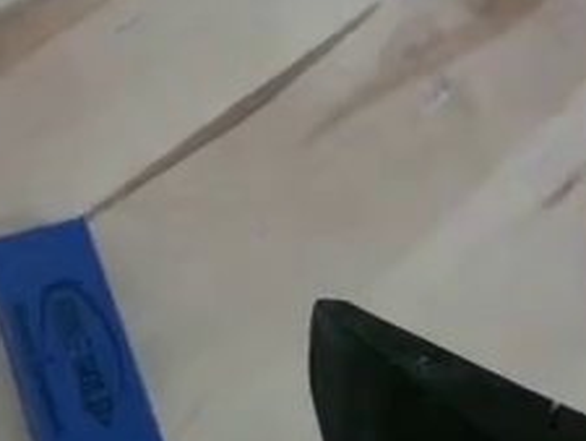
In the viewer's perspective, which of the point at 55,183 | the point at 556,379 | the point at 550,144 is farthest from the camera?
the point at 550,144

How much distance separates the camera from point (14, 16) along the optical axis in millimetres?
163

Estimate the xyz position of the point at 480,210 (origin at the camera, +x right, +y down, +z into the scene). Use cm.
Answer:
(3.7, -0.2, 19.2)

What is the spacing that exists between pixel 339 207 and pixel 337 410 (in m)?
0.076

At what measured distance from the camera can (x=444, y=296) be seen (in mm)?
179

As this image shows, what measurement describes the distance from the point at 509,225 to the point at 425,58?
41mm

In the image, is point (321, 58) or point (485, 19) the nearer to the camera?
point (321, 58)

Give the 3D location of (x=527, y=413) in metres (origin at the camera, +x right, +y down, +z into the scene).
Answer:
(0.020, 0.017, 0.083)

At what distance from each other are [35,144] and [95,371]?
0.151ft

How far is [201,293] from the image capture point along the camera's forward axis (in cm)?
15.8

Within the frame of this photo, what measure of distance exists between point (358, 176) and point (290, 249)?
2.4cm

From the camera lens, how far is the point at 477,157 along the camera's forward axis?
7.76 inches

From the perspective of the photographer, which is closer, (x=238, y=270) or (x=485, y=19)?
(x=238, y=270)

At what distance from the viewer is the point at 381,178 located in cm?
18.4

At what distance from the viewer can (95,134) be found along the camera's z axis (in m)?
0.161

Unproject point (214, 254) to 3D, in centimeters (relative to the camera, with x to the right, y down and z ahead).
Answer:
(-1.5, 0.6, 16.2)

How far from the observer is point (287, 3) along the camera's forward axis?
0.193 m

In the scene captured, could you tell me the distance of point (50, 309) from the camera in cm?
13.7

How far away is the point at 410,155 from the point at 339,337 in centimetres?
9.1

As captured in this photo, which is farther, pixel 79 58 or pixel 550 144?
pixel 550 144

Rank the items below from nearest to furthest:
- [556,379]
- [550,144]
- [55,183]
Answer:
[55,183] → [556,379] → [550,144]

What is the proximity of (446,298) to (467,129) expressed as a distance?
4.1cm

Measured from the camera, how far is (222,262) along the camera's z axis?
16.2cm
